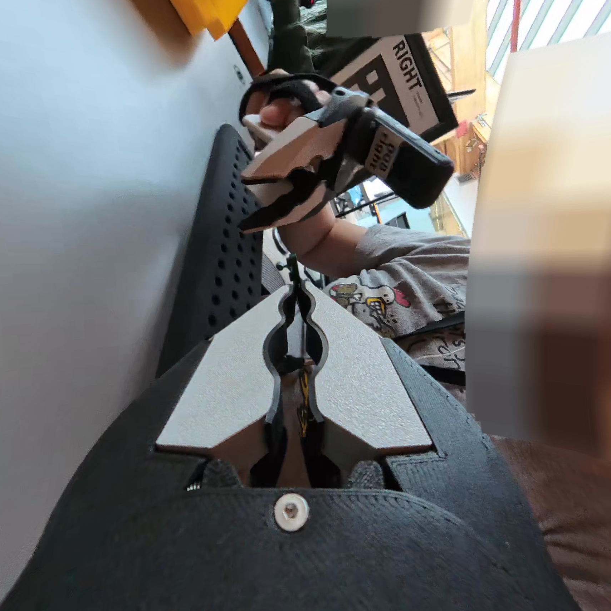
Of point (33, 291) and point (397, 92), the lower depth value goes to point (33, 291).
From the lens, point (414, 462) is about 6.1 cm away.
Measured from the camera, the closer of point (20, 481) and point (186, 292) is point (20, 481).
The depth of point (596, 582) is 22.3 cm.
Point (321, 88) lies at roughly 24.4 cm from the camera.
